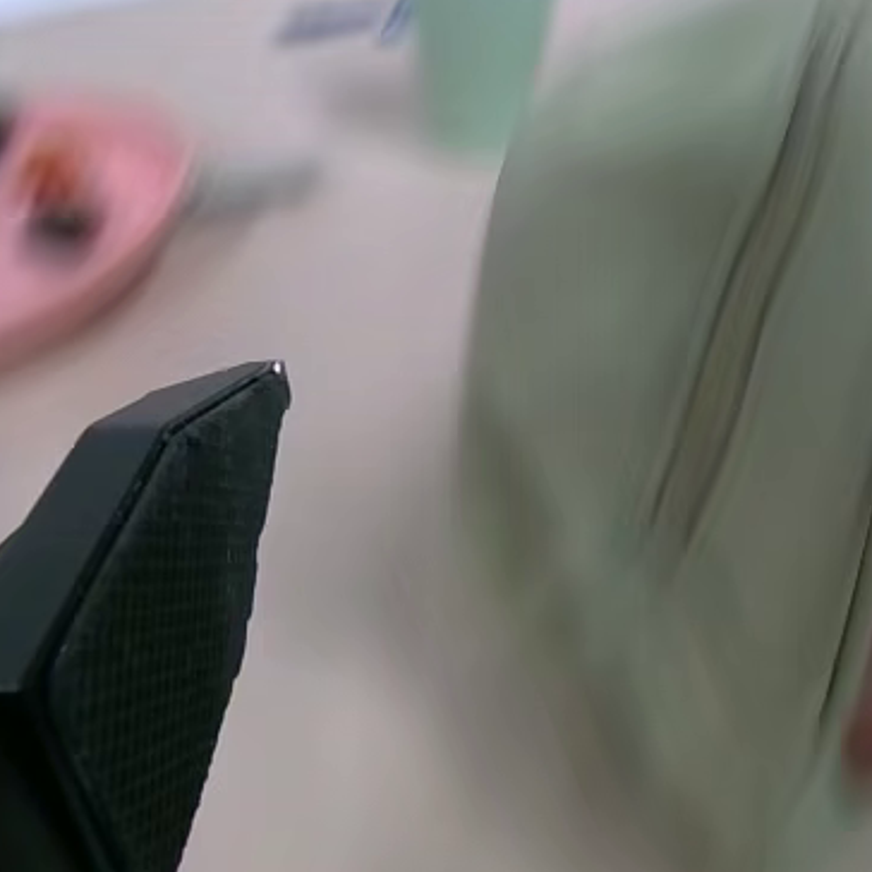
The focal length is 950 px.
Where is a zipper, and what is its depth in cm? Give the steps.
Location: (707, 446)
Edges: (665, 552), (845, 11)
Size in pixels = sqrt((845 - 665)^2 + (552 - 11)^2) = 570 px
Physical size ≈ 8.1 cm
Depth = focal length * physical size / size in pixels = 950 * 8.1 / 570 = 13.5 cm
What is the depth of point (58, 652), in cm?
5.8
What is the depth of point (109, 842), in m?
0.06
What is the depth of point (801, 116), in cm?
11.1
